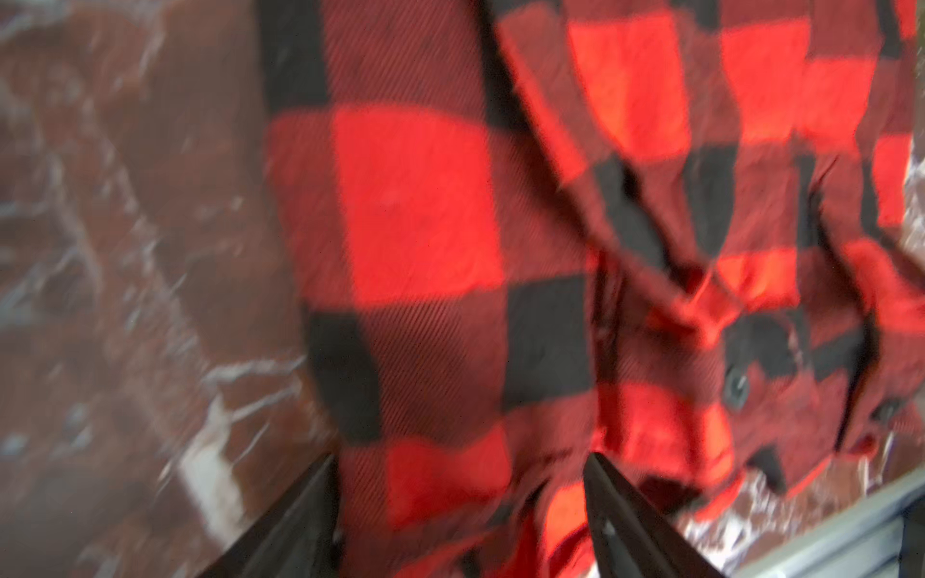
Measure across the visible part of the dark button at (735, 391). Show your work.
Actual size ≈ 1.2 cm
Edges: (731, 410), (740, 371)
Size in pixels = √((740 - 731)² + (410 - 371)²) = 40 px
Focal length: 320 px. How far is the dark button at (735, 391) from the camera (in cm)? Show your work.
Distance = focal length × actual size / size in pixels = 320 × 1.2 / 40 = 9.6 cm
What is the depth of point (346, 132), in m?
0.070
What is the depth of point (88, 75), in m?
0.072
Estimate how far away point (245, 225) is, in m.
0.084
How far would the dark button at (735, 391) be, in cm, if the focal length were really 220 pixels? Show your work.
Distance = focal length × actual size / size in pixels = 220 × 1.2 / 40 = 6.6 cm
